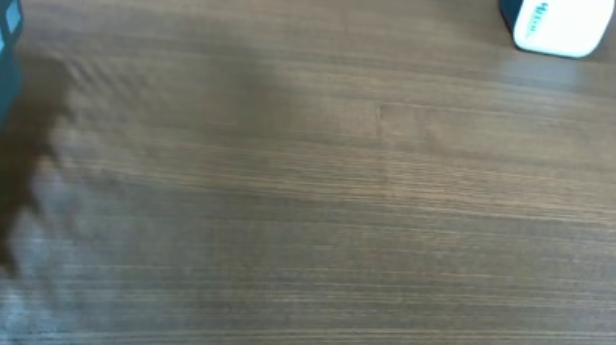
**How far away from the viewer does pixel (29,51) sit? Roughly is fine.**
Somewhere near 14 inches.

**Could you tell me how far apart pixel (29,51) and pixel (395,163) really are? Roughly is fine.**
About 10 inches.

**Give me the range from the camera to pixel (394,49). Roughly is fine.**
Roughly 17 inches from the viewpoint.

